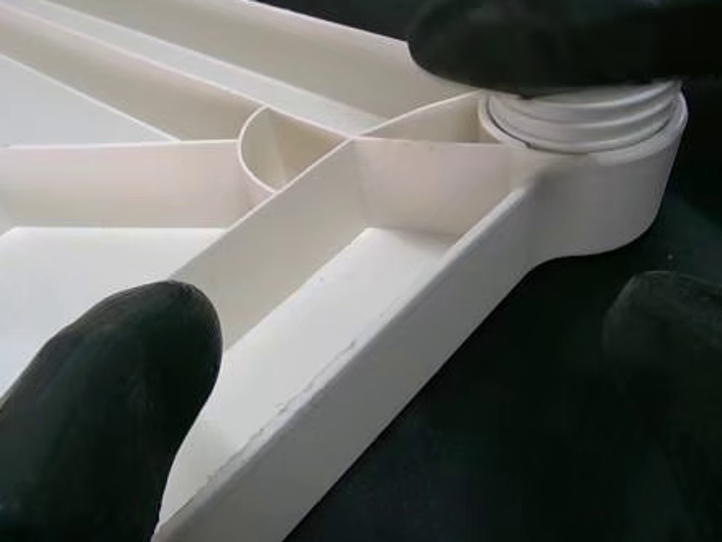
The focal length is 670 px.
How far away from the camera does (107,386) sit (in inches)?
2.20

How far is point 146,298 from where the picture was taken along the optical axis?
0.237ft

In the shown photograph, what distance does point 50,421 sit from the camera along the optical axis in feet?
0.164

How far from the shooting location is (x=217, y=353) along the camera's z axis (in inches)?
3.48

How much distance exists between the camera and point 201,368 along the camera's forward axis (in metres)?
0.081
